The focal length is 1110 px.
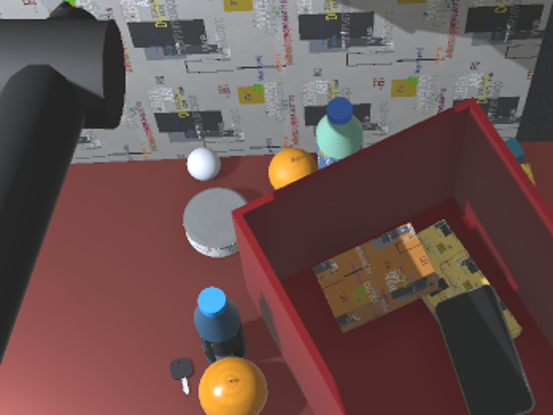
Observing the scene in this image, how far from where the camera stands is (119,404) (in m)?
1.32

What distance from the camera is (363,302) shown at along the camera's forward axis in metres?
1.28

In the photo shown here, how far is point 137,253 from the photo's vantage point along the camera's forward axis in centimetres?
140.8

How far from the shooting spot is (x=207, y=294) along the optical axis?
3.951 ft

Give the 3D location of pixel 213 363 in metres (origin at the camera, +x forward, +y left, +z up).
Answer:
(1.281, 0.073, -0.180)

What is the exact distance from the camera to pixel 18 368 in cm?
134.8

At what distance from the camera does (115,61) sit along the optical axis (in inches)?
41.50

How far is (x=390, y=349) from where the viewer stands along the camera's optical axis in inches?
52.28

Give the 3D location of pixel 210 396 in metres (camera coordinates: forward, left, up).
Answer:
(1.250, 0.074, -0.214)

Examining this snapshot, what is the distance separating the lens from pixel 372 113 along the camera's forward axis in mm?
1903

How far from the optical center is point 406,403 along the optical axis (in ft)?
4.25
